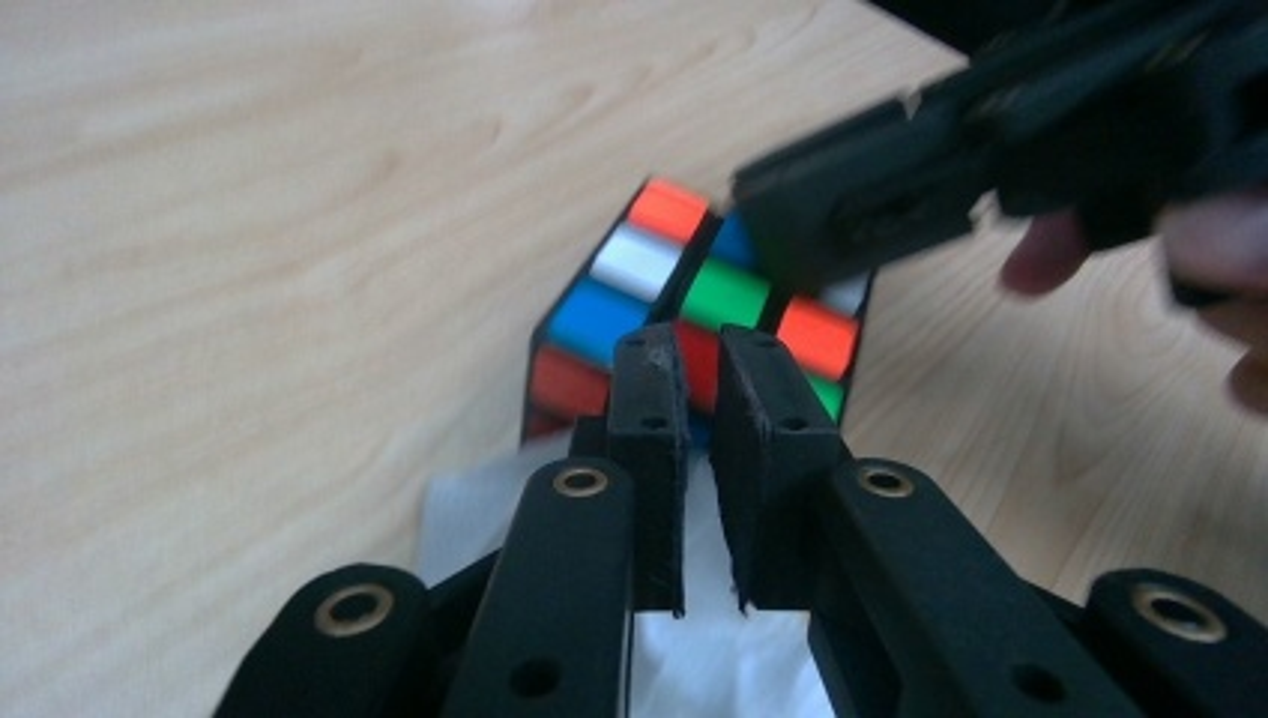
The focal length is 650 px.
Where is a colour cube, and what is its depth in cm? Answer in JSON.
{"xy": [671, 270], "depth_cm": 12.9}
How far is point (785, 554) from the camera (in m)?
0.07
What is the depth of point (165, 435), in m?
0.15
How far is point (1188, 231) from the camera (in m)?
0.10
